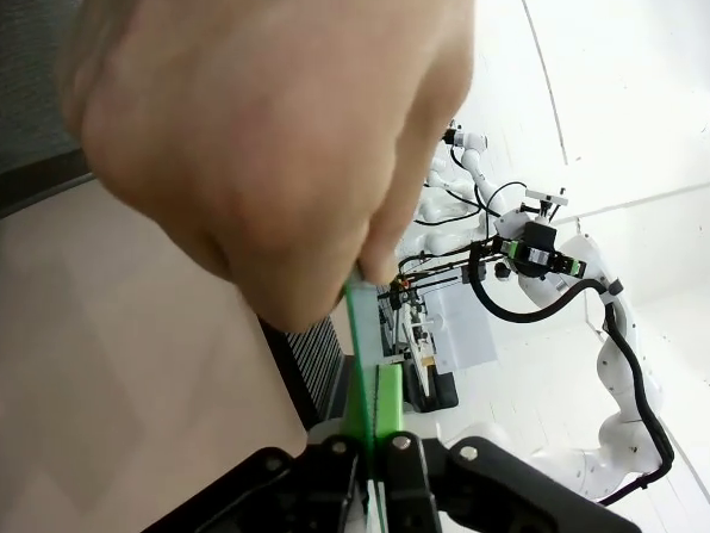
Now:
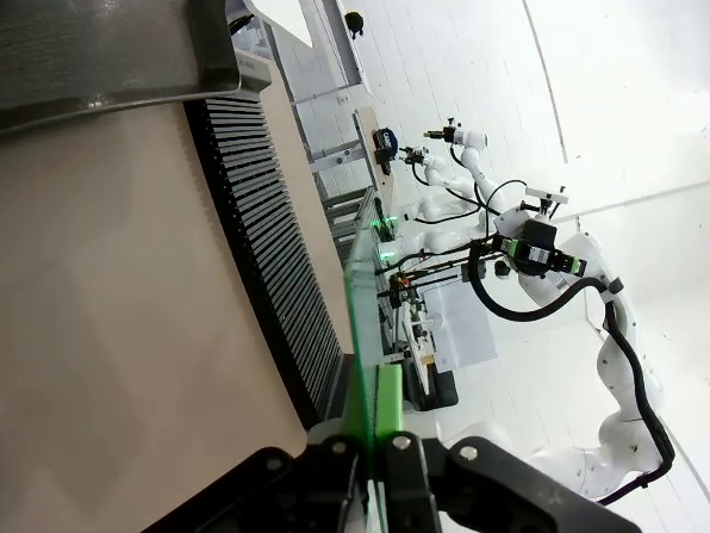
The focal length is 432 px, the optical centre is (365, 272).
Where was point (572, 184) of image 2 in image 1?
[572, 186]
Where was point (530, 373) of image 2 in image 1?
[530, 375]
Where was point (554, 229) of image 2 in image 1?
[554, 231]
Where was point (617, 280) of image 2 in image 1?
[617, 282]
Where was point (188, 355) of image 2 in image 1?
[190, 355]
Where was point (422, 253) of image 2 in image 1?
[422, 255]
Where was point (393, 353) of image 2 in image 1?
[394, 355]
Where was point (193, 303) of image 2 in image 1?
[195, 303]
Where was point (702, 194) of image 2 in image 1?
[702, 196]
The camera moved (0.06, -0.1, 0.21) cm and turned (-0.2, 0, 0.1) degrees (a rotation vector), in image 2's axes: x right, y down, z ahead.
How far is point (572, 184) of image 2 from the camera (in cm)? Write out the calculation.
Match in image 1: (572, 186)
Lens distortion: too large to triangulate
Depth by eye ~ 395.4 cm
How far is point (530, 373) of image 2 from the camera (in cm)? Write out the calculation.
Match in image 1: (530, 375)
Lens distortion: too large to triangulate
Depth by eye ~ 400.2 cm
